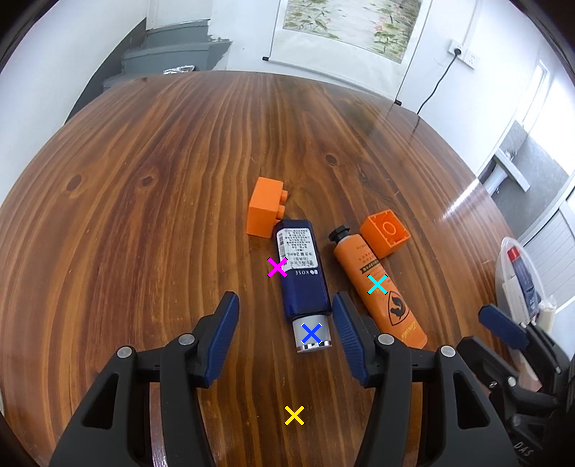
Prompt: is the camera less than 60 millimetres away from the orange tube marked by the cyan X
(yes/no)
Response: no

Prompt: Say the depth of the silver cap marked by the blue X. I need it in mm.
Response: The camera is 112 millimetres from the silver cap marked by the blue X.

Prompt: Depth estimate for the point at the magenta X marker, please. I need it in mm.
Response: Close to 154 millimetres.

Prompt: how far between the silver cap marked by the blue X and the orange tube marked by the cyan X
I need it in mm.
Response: Best guess: 57 millimetres.

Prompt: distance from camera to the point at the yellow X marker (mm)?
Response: Close to 99 millimetres.

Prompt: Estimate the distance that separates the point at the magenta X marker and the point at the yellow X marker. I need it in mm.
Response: ~100 millimetres

